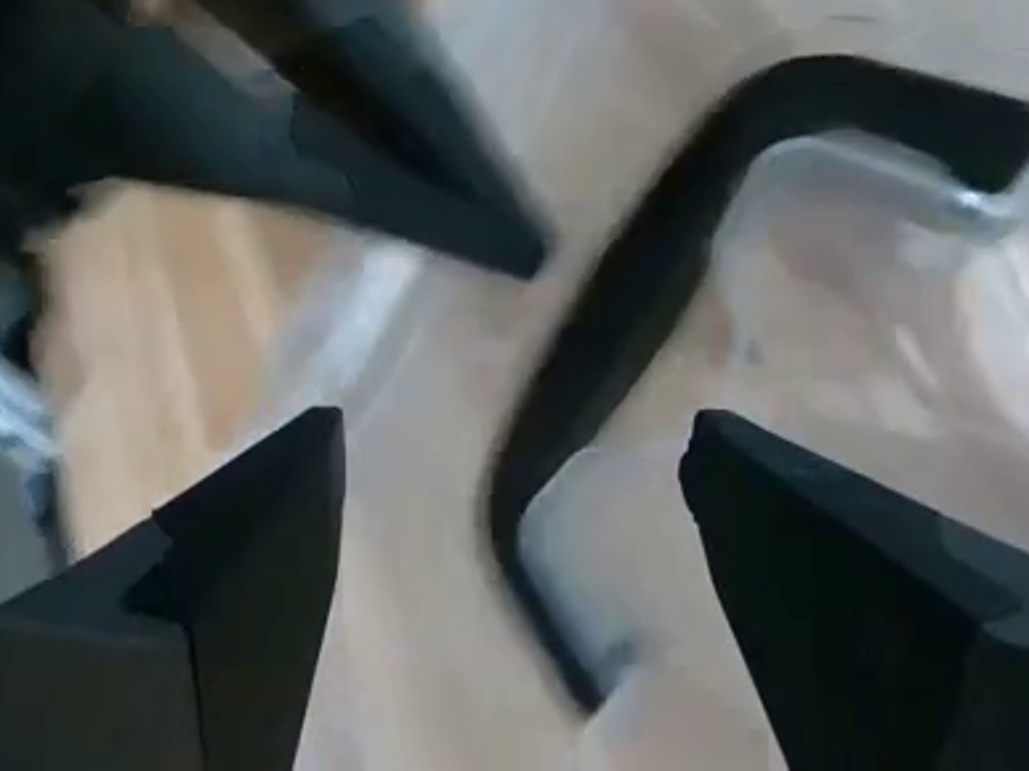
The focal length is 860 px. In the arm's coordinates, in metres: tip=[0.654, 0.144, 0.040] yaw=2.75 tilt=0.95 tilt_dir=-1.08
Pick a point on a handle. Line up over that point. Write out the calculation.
Handle: at (695, 267)
Where the gripper would land: (678, 444)
Offset right in the picture ~ 0.005 m
Offset up in the picture ~ 0.027 m
Picture right, in the arm's axes = (cos(yaw), sin(yaw)) = (cos(2.75), sin(2.75)) = (-0.924, 0.382)
Picture up, in the arm's axes = (-sin(yaw), cos(yaw)) = (-0.382, -0.924)
Move = offset right * picture right + offset up * picture up = 0.005 * (-0.924, 0.382) + 0.027 * (-0.382, -0.924) = (-0.015, -0.023) m
Target = tip + move = (0.654, 0.144) + (-0.015, -0.023) = (0.639, 0.121) m
Length of the move = sqrt((-0.015)**2 + (-0.023)**2) = 0.027 m
Lined up already (within 0.02 m)? 0.027 >= 0.02, so no
